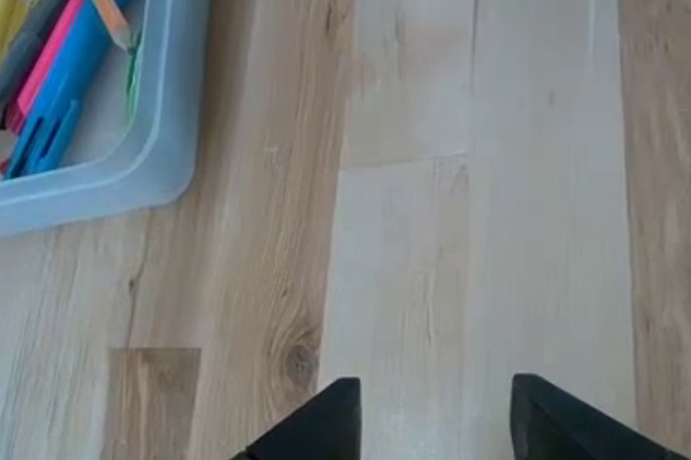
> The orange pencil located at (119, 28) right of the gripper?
No.
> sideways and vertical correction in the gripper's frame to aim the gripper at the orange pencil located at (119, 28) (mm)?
Left: 115 mm; up: 76 mm.
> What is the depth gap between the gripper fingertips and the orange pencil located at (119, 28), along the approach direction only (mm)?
158 mm.
